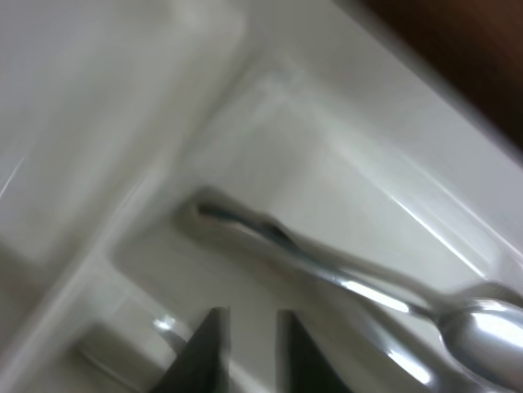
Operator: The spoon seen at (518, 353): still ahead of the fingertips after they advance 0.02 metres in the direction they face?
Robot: yep
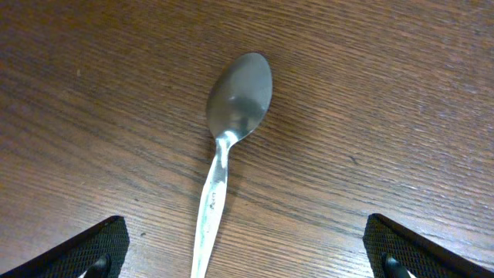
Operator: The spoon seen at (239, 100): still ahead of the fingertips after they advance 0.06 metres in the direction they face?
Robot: nope
